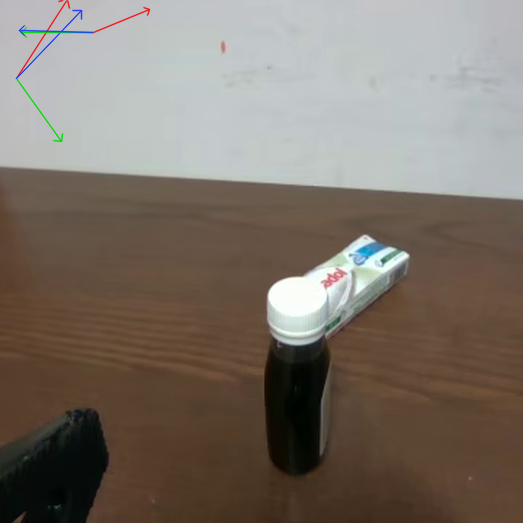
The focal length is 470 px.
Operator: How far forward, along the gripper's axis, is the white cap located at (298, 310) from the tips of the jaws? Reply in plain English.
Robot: Estimated 12 centimeters.
